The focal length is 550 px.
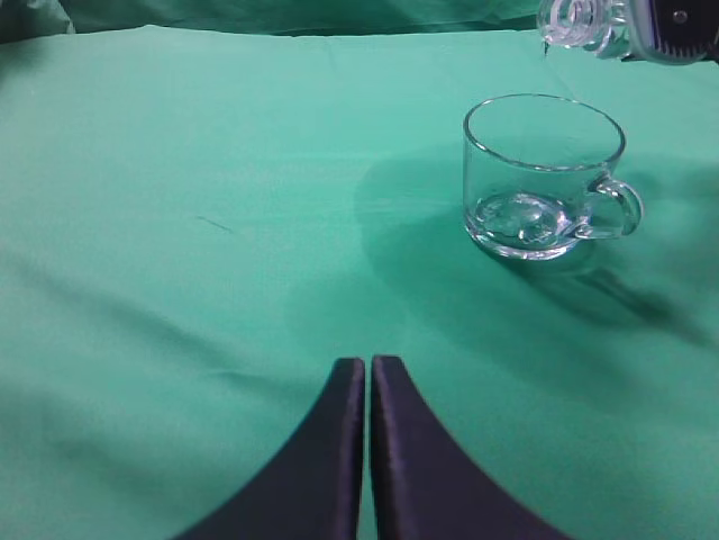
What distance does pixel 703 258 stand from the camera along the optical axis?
33.3 cm

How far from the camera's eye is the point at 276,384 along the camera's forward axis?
27.2cm

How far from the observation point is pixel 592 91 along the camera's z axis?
1.665ft

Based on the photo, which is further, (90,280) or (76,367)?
(90,280)

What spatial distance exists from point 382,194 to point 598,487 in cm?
23.1

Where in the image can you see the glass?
[539, 169]

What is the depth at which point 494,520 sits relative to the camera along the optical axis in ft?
0.210

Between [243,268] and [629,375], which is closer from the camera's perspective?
[629,375]

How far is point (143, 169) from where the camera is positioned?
0.421m

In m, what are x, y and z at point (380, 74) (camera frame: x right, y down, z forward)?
(0.020, -0.173, 0.544)

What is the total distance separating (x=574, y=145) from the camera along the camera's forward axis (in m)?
0.340

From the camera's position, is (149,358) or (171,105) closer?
(149,358)

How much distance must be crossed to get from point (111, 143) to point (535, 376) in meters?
0.367

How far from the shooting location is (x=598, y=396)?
0.856 feet

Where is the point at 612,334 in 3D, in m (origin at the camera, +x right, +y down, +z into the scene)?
(0.132, 0.043, 0.290)

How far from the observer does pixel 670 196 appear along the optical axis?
0.382m

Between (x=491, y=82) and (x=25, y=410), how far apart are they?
45.4 cm

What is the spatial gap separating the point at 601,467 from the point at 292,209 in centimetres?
24.1
